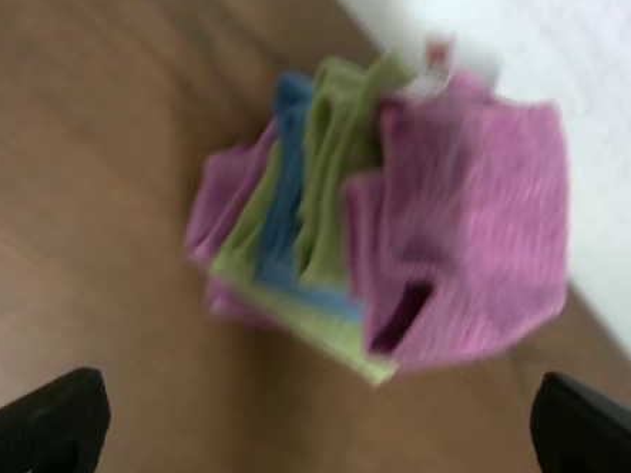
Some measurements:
1. How far is point <492, 446> from where the picture was taken, in cm? Roughly is fine.
41
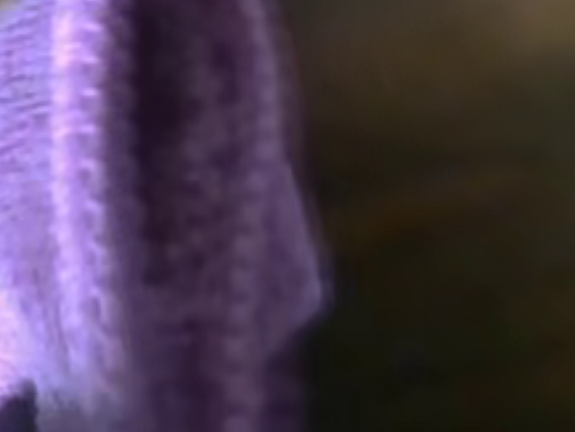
2. How far is point <176, 311> from where the picture was taken, in cm? Roughly is fine.
8
